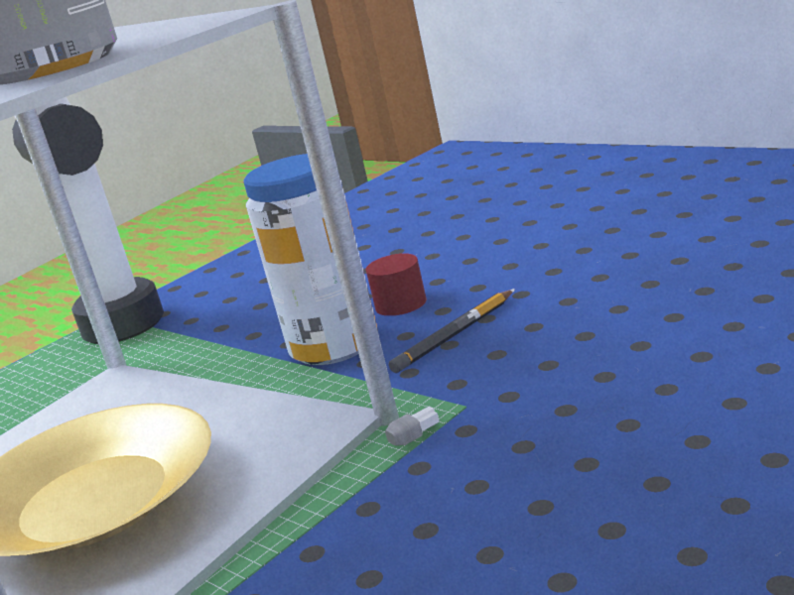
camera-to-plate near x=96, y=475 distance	0.68 metres
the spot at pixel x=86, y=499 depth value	0.66 metres
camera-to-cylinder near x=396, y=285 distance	0.84 metres
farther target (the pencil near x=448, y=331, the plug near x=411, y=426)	the pencil
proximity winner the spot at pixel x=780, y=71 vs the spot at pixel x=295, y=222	the spot at pixel x=295, y=222
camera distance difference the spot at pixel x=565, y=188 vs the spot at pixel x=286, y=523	0.44 metres
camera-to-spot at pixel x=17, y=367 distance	0.92 metres
